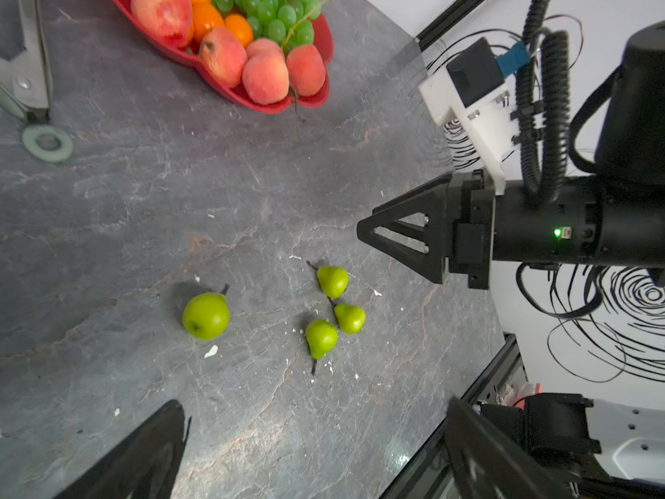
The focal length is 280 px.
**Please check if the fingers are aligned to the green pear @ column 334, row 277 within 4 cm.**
Nope

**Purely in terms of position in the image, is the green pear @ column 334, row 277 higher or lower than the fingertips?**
Higher

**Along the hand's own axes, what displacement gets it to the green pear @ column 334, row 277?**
Right 2.1 cm; down 6.6 cm; forward 18.8 cm

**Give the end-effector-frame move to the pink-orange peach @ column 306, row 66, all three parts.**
Left 0.6 cm; up 11.6 cm; forward 26.9 cm

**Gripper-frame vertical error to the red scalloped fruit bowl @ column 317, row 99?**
Up 8.8 cm

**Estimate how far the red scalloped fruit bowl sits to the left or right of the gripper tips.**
Right 0.5 cm

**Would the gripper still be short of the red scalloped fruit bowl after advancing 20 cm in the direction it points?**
Yep

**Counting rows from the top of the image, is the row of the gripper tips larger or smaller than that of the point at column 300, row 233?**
Larger

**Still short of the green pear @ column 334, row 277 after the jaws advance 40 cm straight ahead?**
Nope

